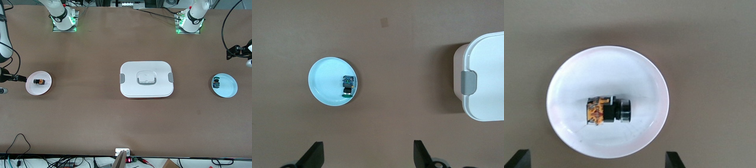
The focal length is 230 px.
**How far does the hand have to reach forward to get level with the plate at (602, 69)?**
19.0 cm

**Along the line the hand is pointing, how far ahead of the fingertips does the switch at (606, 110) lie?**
17.3 cm

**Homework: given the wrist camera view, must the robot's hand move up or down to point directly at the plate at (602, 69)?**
Up

